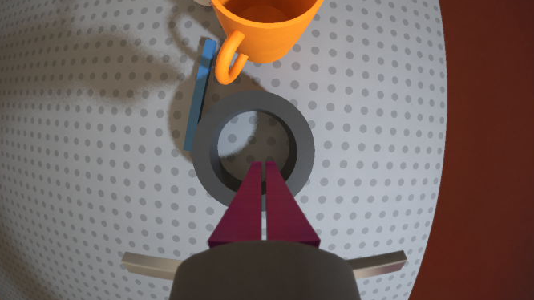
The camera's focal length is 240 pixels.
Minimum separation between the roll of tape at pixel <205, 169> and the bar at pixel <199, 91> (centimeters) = 0.7
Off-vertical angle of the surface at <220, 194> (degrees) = 90
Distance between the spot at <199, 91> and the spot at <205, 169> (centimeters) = 8.3
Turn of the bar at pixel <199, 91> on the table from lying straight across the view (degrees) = 79
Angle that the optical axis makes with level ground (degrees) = 83
